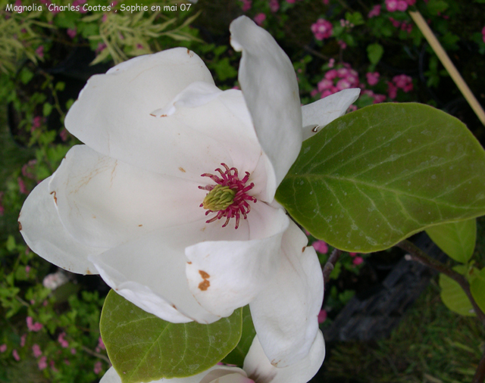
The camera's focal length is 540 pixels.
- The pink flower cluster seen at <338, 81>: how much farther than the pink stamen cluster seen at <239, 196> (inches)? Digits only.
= 8.6
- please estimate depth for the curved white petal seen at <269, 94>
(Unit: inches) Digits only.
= 7.3
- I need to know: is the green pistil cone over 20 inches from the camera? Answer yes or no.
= No.
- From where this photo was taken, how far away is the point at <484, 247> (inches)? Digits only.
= 22.3
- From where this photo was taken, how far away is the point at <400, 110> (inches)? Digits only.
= 8.5
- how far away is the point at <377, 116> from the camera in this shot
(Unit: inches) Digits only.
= 8.6
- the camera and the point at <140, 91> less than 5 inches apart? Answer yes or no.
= No.
